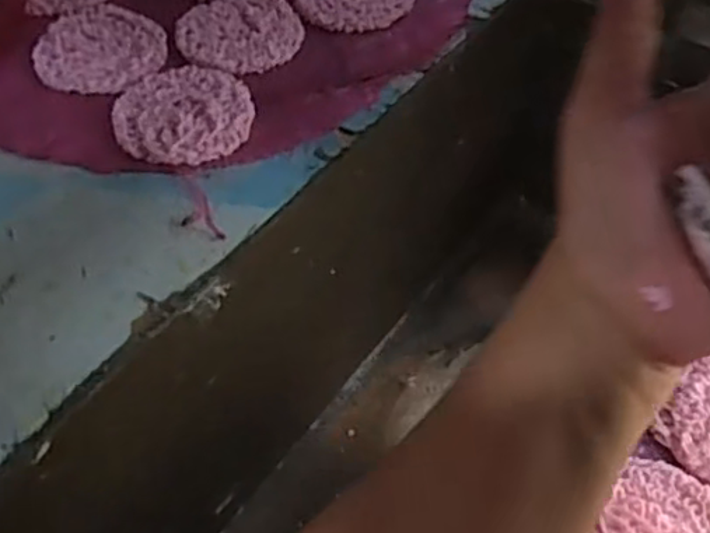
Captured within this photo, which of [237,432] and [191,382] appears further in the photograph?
[237,432]

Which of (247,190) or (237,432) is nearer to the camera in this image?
(247,190)

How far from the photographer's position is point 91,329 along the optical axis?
387 millimetres

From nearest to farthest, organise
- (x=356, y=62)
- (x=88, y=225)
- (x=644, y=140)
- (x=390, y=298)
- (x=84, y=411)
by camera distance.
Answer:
(x=644, y=140) < (x=84, y=411) < (x=88, y=225) < (x=356, y=62) < (x=390, y=298)

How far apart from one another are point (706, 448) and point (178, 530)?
1.051 feet

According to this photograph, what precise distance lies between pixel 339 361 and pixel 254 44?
0.814 ft

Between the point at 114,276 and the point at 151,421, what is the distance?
0.251 feet

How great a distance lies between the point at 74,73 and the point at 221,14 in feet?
0.328

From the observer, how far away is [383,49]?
517mm

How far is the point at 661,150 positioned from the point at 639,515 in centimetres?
17.9

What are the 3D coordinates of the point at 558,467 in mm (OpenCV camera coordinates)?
(60, 60, 246)

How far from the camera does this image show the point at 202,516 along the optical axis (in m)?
0.543

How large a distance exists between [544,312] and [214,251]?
20.8 centimetres

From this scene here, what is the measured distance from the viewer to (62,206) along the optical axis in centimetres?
44.3

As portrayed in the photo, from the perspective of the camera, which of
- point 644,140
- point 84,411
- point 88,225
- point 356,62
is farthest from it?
point 356,62

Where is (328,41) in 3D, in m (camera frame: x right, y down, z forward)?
(-0.017, -0.145, 0.523)

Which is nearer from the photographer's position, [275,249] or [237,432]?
[275,249]

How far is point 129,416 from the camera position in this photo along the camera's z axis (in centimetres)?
40.1

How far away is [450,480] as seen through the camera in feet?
0.783

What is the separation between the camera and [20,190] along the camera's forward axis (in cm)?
44.6

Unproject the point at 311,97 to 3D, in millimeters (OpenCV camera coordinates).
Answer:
(-26, -101, 488)

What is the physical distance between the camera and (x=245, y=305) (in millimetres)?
442

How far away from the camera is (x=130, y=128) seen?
1.529 ft
